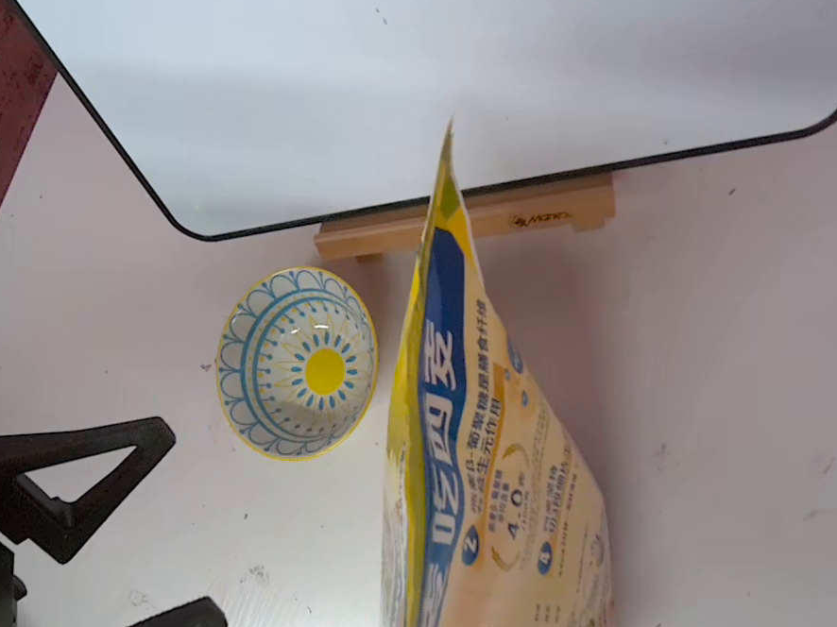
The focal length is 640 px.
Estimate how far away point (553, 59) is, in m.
0.329
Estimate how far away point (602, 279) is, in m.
0.415
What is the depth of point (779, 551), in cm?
35.6
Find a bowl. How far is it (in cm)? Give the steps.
Position in the image: (298, 363)
Edges: (216, 363), (377, 363)
Span in pixels = 377 - 216 = 161 px
Actual span ≈ 11.2 cm
Distance from the camera = focal length × actual span / span in pixels = 640 × 11.2 / 161 = 44.5 cm
